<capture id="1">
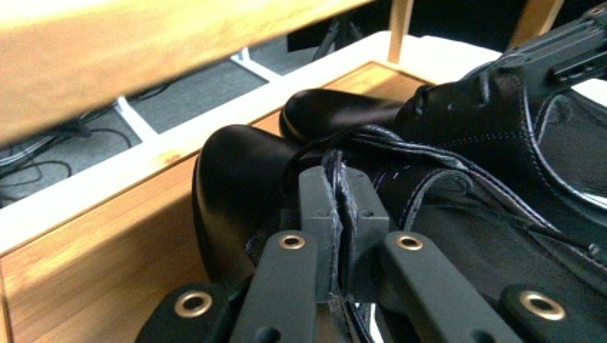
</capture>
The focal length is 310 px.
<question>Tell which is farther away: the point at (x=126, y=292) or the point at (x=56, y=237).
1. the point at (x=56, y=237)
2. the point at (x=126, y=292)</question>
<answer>1. the point at (x=56, y=237)</answer>
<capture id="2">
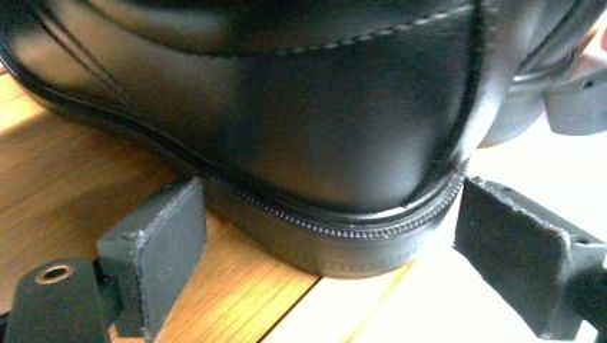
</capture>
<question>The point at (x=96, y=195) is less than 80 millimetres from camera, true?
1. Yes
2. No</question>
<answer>2. No</answer>
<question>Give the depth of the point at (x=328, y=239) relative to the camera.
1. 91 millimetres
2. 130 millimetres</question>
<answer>1. 91 millimetres</answer>
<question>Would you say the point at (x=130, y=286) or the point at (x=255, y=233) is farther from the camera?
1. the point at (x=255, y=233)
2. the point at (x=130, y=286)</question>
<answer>1. the point at (x=255, y=233)</answer>
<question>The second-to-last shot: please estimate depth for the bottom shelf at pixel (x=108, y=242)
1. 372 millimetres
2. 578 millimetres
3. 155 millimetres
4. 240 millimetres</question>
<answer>4. 240 millimetres</answer>
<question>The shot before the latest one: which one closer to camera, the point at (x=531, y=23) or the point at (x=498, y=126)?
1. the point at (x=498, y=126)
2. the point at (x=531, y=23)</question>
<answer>1. the point at (x=498, y=126)</answer>
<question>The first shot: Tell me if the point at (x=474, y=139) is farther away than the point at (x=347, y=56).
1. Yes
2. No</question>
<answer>2. No</answer>
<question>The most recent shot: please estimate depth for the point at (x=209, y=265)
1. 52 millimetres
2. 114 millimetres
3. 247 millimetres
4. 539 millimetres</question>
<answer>2. 114 millimetres</answer>
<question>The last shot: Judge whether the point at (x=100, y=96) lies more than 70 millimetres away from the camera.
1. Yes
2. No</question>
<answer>1. Yes</answer>
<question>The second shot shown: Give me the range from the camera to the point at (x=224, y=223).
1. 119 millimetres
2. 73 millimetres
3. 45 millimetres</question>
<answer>1. 119 millimetres</answer>
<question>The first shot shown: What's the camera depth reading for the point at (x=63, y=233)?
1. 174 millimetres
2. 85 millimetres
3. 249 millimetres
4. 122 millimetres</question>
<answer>3. 249 millimetres</answer>
